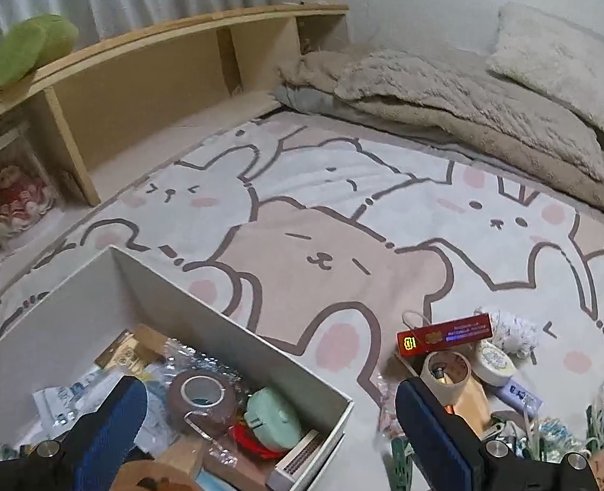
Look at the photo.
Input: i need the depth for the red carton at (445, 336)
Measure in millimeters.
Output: 259 millimeters
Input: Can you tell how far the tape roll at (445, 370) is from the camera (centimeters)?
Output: 24.4 centimeters
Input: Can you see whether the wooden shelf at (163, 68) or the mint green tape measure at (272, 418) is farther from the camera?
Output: the wooden shelf
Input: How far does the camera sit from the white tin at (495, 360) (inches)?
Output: 10.3 inches
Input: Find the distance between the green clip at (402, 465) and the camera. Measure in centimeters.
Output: 21.0 centimeters
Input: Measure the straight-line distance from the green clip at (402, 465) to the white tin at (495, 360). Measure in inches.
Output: 5.3 inches
